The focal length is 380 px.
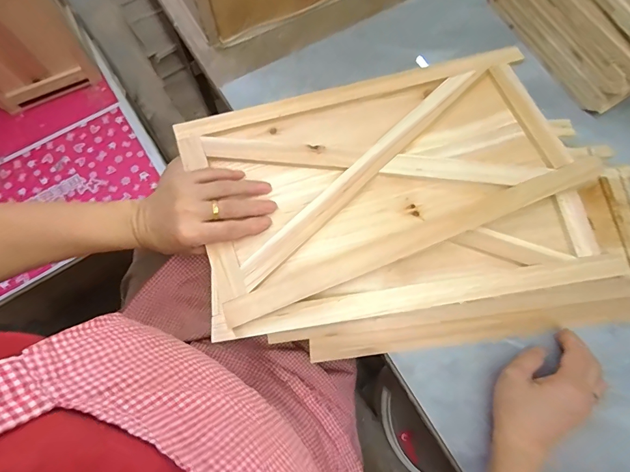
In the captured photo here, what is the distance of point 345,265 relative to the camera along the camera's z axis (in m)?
0.40

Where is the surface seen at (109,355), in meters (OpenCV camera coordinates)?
(-0.124, 0.072, 0.230)

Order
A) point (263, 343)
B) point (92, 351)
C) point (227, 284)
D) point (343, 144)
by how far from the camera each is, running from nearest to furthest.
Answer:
point (92, 351) → point (227, 284) → point (343, 144) → point (263, 343)

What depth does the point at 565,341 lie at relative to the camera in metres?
0.41

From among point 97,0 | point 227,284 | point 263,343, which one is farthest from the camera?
point 97,0

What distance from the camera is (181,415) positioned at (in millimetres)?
215

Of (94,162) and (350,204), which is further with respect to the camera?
(94,162)

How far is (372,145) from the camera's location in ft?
1.50

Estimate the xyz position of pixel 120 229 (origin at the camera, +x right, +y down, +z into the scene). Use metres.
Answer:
(-0.206, -0.007, 0.404)

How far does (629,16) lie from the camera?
1.479 ft

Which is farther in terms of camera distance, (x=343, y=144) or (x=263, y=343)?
(x=263, y=343)

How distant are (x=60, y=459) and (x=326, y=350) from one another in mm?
295

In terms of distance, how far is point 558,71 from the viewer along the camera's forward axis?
1.810 ft

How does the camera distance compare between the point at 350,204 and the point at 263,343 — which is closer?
the point at 350,204

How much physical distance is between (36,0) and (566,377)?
94.0cm

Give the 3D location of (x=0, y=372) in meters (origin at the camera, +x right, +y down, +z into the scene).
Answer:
(-0.152, 0.066, 0.185)

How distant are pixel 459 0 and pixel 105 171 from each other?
0.73 meters

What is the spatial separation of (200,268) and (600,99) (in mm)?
588

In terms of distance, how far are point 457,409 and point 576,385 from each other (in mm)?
121

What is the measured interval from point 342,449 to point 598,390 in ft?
0.94

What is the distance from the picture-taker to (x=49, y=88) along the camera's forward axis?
0.80 m

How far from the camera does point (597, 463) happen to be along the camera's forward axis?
0.43 meters

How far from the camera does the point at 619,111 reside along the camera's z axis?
1.784ft
